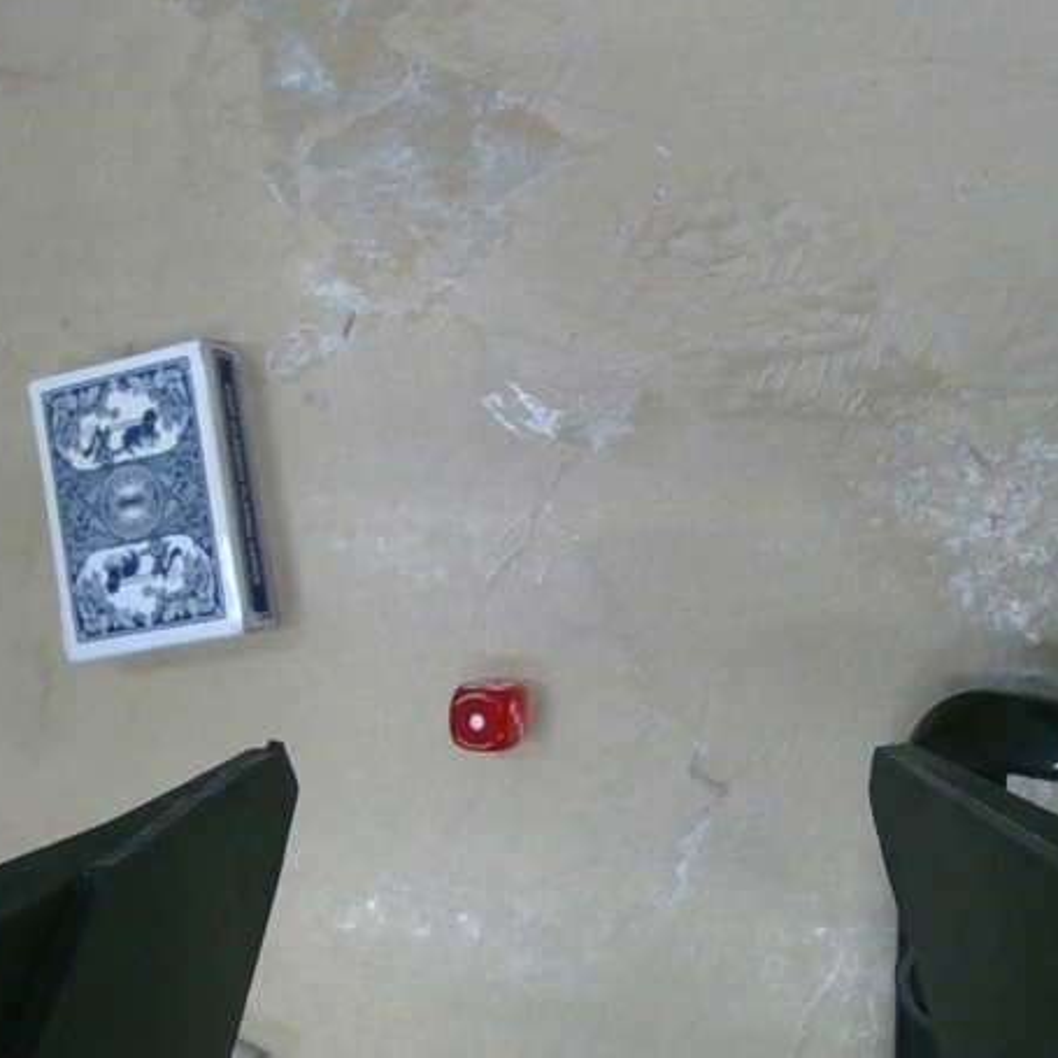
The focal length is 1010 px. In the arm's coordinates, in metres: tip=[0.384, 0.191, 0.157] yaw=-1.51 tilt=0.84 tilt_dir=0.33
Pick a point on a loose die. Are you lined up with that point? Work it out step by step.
Loose die: at (491, 717)
Going straight down, the gripper lands at: (725, 673)
Offset right in the image ≈ -0.062 m
Offset up in the image ≈ -0.012 m
Image right, in the arm's axes = (cos(yaw), sin(yaw)) = (cos(-1.51), sin(-1.51)) = (0.061, -0.998)
Image up, in the arm's axes = (-sin(yaw), cos(yaw)) = (0.998, 0.061)
Move = offset right · image right + offset up · image up = -0.062 · (0.061, -0.998) + (-0.012) · (0.998, 0.061) = (-0.016, 0.061) m
Goal = tip + move = (0.384, 0.191) + (-0.016, 0.061) = (0.368, 0.252) m
Distance to move = √((-0.016)² + 0.061²) = 0.063 m
Lined up (within 0.02 m)? 0.063 ≥ 0.02, so no
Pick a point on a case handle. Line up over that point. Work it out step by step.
Case handle: at (1035, 745)
Going straight down, the gripper lands at: (725, 673)
Offset right in the image ≈ 0.077 m
Offset up in the image ≈ -0.013 m
Image right, in the arm's axes = (cos(yaw), sin(yaw)) = (cos(-1.51), sin(-1.51)) = (0.061, -0.998)
Image up, in the arm's axes = (-sin(yaw), cos(yaw)) = (0.998, 0.061)
Move = offset right · image right + offset up · image up = 0.077 · (0.061, -0.998) + (-0.013) · (0.998, 0.061) = (-0.008, -0.078) m
Goal = tip + move = (0.384, 0.191) + (-0.008, -0.078) = (0.376, 0.113) m
Distance to move = √((-0.008)² + (-0.078)²) = 0.078 m
Lined up before moving (within 0.02 m)? 0.078 ≥ 0.02, so no
